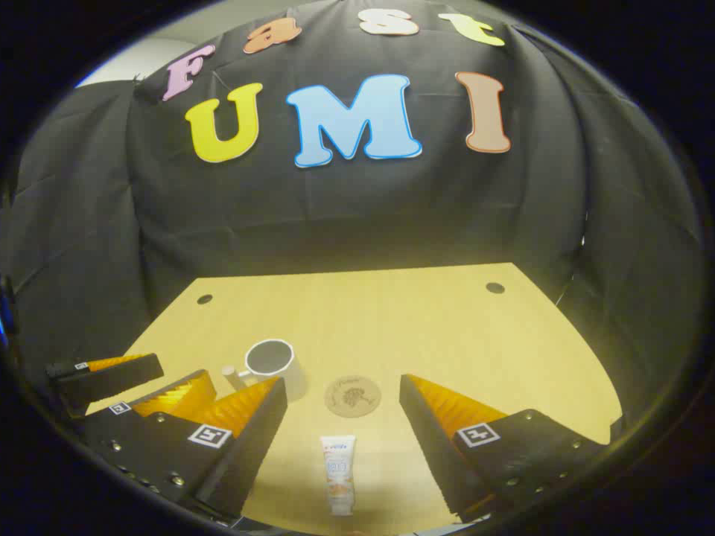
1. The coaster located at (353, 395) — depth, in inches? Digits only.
12.3
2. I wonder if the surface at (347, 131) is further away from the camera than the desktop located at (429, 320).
Yes
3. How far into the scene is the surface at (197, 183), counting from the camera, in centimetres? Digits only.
67.7
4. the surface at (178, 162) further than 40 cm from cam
Yes
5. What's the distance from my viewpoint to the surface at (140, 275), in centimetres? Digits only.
71.2
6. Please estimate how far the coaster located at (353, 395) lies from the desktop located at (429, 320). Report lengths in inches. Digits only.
9.7
